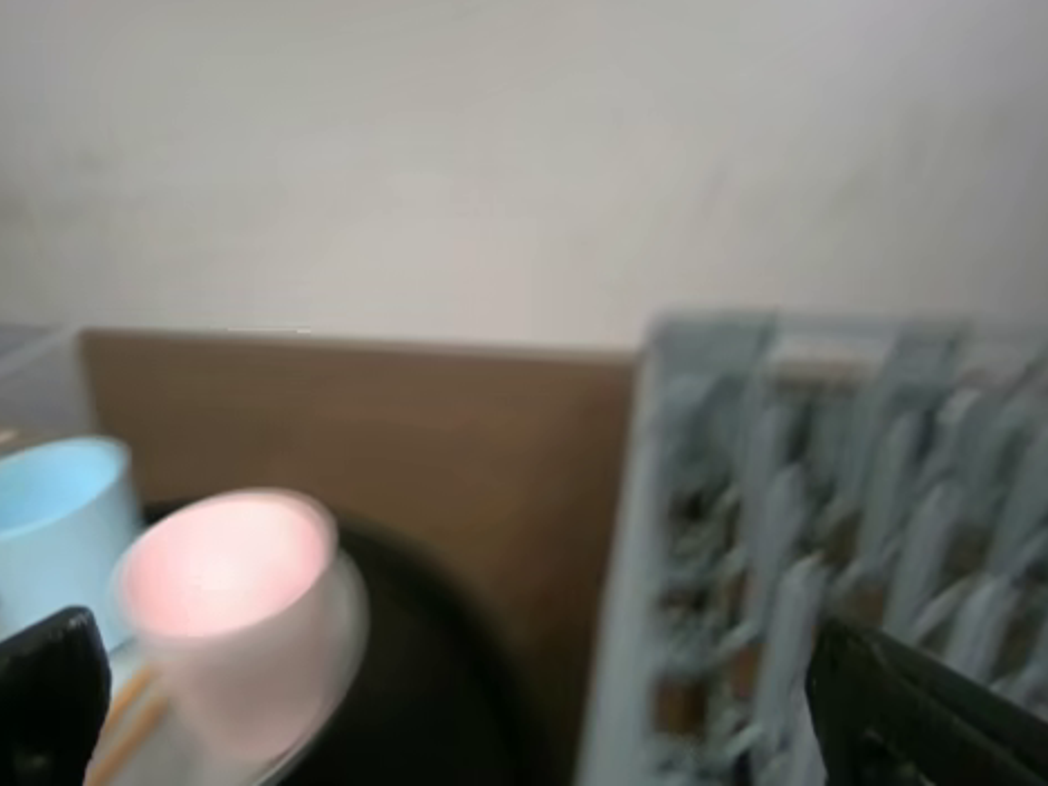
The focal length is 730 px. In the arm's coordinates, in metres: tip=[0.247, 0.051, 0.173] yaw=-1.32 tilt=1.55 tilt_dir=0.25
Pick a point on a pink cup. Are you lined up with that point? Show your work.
Pink cup: at (222, 574)
Going straight down, the gripper lands: below the image
Gap right in the image ≈ -0.104 m
Gap up in the image ≈ 0.164 m
Image right, in the arm's axes = (cos(yaw), sin(yaw)) = (cos(-1.32), sin(-1.32)) = (0.248, -0.969)
Image up, in the arm's axes = (-sin(yaw), cos(yaw)) = (0.969, 0.248)
Move = gap right × image right + gap up × image up = -0.104 × (0.248, -0.969) + 0.164 × (0.969, 0.248) = (0.133, 0.141) m
Goal = tip + move = (0.247, 0.051) + (0.133, 0.141) = (0.380, 0.192) m
Length of the move = √(0.133² + 0.141²) = 0.194 m
Lined up (within 0.02 m)? 0.194 ≥ 0.02, so no
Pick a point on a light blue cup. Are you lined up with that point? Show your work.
Light blue cup: at (30, 552)
Going straight down, the gripper lands: below the image
Gap right in the image ≈ -0.177 m
Gap up in the image ≈ 0.159 m
Image right, in the arm's axes = (cos(yaw), sin(yaw)) = (cos(-1.32), sin(-1.32)) = (0.248, -0.969)
Image up, in the arm's axes = (-sin(yaw), cos(yaw)) = (0.969, 0.248)
Move = gap right × image right + gap up × image up = -0.177 × (0.248, -0.969) + 0.159 × (0.969, 0.248) = (0.110, 0.211) m
Goal = tip + move = (0.247, 0.051) + (0.110, 0.211) = (0.357, 0.262) m
Length of the move = √(0.110² + 0.211²) = 0.238 m
Lined up (within 0.02 m)? 0.238 ≥ 0.02, so no
